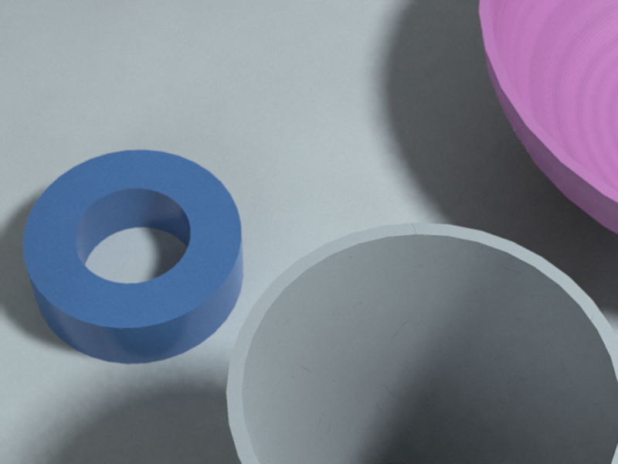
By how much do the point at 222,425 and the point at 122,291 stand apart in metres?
0.04

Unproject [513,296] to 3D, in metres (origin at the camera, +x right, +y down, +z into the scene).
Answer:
(0.044, 0.014, 0.288)

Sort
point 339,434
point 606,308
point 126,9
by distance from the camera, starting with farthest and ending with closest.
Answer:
point 126,9 → point 606,308 → point 339,434

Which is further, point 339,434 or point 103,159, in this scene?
point 103,159

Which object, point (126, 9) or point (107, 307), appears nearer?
point (107, 307)

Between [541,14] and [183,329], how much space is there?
15.3 cm

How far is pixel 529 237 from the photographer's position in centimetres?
39.2

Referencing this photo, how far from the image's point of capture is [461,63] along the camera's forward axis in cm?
43.2

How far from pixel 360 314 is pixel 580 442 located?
0.182 feet

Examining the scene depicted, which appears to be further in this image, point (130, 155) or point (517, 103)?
point (130, 155)

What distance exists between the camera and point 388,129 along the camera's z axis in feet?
1.36

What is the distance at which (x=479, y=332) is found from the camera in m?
0.30

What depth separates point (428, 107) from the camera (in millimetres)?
421

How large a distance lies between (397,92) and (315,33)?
0.119ft

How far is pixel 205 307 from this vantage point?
14.11 inches

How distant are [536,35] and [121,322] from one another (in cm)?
15.8

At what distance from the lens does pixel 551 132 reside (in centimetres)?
39.7

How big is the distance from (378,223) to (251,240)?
0.04 meters

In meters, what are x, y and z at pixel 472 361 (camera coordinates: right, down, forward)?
(0.038, 0.030, 0.310)

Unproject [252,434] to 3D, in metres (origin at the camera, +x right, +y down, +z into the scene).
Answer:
(-0.011, 0.041, 0.269)

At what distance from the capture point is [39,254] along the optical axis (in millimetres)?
364

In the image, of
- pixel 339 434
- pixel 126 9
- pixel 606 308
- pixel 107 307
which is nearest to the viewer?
pixel 339 434

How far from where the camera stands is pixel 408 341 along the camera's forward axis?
310mm
